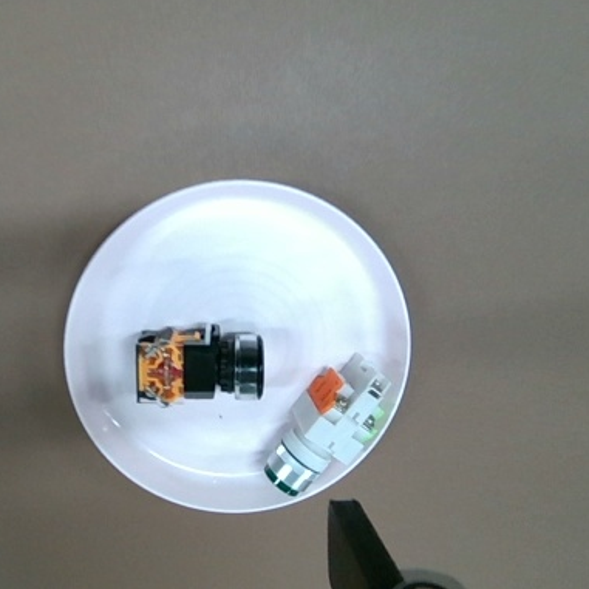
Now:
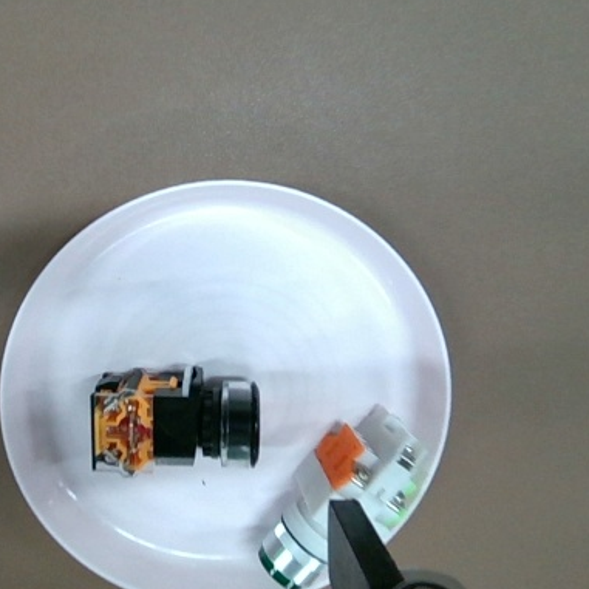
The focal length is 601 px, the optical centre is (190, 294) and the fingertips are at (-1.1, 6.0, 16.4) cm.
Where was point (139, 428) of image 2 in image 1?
[173, 370]
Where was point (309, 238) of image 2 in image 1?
[302, 225]
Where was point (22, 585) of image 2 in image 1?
[80, 498]
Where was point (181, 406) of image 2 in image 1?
[204, 352]
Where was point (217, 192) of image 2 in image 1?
[229, 190]
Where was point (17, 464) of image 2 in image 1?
[78, 401]
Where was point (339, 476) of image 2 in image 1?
[324, 405]
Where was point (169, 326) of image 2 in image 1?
[193, 294]
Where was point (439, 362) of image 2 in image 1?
[402, 320]
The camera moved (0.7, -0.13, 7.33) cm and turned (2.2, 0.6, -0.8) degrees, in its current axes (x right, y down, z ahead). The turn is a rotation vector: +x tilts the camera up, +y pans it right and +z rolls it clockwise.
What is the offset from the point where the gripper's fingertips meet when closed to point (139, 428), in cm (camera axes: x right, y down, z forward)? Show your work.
In image 1: (173, 370)
Lens distortion: small
With the camera's turn undone = (173, 370) rotated by (-2.2, -0.6, 0.8) degrees = (165, 393)
Parallax in y = 393 − 428 = -35 px
Pixels from centre = 393 − 294 = 99 px
Depth = (focal length × move down − pixels from centre × move ahead) ÷ parallax = (601 × (-0.13) − 99 × 7.33) ÷ (-35) = (-78.13 − 725.67) ÷ (-35) = -803.8 ÷ (-35) = 23.0 cm
Right of the camera = (x − centre x) × depth ÷ focal length = (139 − 190) × 23.0 ÷ 601 = -2.0 cm
Down from the camera = (y − centre y) × depth ÷ focal length = (428 − 294) × 23.0 ÷ 601 = 5.1 cm
From the fingertips = (right, down, depth) − fingertips = (-2.0, 5.1, 23.0) − (-1.1, 6.0, 16.4) = (-0.9, -0.9, 6.6) cm
Between the fingers? no
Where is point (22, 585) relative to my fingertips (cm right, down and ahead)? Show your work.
In image 1: (80, 498)
Lens distortion: small
With the camera's turn undone = (80, 498) rotated by (-2.2, -0.6, 0.8) degrees = (69, 523)
Parallax in y = 523 − 585 = -62 px
Pixels from centre = 523 − 294 = 229 px
Depth = (focal length × move down − pixels from centre × move ahead) ÷ parallax = (601 × (-0.13) − 229 × 7.33) ÷ (-62) = (-78.13 − 1678.57) ÷ (-62) = -1756.7 ÷ (-62) = 28.3 cm
Right of the camera ≈ -8.0 cm
Down from the camera ≈ 13.9 cm
From the fingertips = (right, down, depth) − fingertips = (-8.0, 13.9, 28.3) − (-1.1, 6.0, 16.4) = (-6.9, 7.9, 11.9) cm
Between the fingers? no
